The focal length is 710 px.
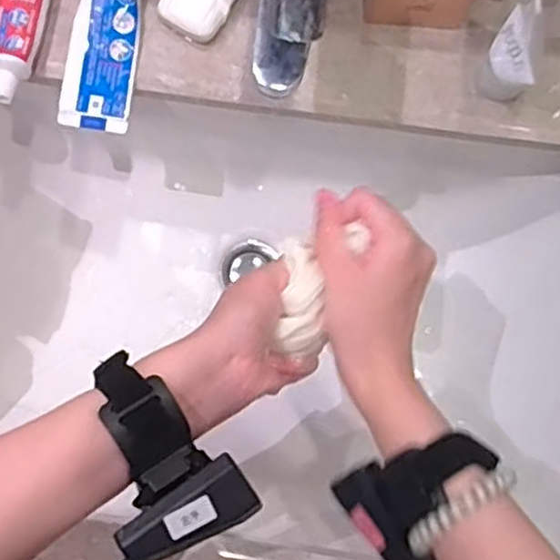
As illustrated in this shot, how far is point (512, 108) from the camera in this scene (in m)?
0.55

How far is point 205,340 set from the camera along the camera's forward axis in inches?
14.39

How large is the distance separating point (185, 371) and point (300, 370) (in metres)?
0.09

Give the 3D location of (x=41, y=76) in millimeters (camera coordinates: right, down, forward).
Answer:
(-182, -155, 530)

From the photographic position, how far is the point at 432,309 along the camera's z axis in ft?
2.27

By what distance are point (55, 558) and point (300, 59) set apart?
35.0 centimetres

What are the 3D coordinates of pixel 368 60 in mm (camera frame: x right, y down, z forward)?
(67, -169, 557)

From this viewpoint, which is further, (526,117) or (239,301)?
(526,117)

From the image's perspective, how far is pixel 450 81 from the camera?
21.79 inches

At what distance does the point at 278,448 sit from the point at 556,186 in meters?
0.33

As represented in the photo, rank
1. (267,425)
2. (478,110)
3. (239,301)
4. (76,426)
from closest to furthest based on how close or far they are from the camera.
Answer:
(76,426) → (239,301) → (478,110) → (267,425)

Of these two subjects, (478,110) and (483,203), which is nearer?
(478,110)

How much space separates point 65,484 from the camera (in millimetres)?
325

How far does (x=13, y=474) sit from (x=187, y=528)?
8.7 cm

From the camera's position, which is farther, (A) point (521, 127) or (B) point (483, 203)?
(B) point (483, 203)

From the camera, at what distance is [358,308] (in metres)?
0.41

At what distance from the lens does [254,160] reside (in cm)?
69.4

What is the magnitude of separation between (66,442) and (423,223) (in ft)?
1.51

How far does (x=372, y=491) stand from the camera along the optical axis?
1.352 feet

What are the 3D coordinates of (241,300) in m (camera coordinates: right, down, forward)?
(-0.021, 0.011, 0.383)

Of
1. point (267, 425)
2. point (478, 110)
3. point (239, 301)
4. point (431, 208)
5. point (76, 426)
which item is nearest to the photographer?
point (76, 426)

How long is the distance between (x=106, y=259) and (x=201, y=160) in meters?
0.13

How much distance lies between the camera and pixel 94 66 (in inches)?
20.75
